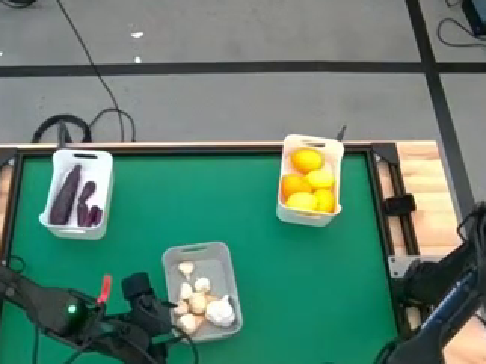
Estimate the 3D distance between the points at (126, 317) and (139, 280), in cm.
7.7
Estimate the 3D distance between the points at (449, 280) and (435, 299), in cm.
6.5
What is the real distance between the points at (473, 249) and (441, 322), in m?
0.113
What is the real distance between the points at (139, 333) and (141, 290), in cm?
13.0
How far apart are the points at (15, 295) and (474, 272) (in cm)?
64.3
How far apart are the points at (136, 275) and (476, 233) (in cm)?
53.7
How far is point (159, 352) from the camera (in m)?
0.831
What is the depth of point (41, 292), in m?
0.719
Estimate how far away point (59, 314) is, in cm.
72.4
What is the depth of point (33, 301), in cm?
71.2
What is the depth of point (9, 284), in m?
0.696
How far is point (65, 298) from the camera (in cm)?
73.3
